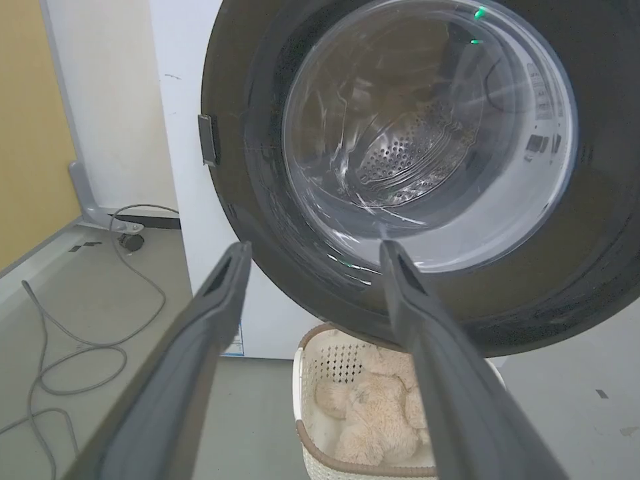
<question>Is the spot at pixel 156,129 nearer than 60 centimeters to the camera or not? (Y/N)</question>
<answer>N</answer>
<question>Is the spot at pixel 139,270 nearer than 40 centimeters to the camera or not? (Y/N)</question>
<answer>N</answer>
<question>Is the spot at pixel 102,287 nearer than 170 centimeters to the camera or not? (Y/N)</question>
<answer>Y</answer>
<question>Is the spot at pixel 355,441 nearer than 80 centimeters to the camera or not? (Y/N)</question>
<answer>Y</answer>
